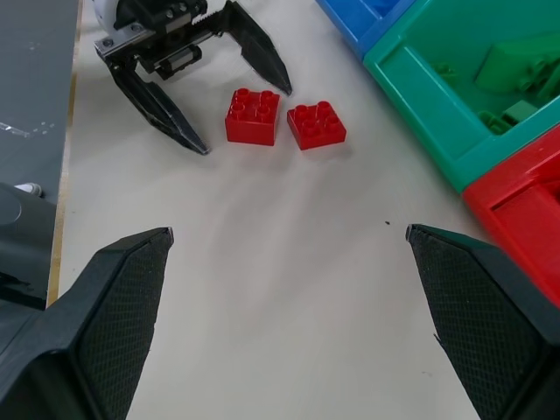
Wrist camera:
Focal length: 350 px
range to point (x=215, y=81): 0.27 meters
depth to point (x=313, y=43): 0.31 meters
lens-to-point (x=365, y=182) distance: 0.22 meters
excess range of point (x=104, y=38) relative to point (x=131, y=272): 0.13 meters
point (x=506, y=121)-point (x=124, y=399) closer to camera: point (x=124, y=399)
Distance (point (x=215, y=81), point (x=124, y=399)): 0.24 meters
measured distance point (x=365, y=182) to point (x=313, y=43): 0.16 meters
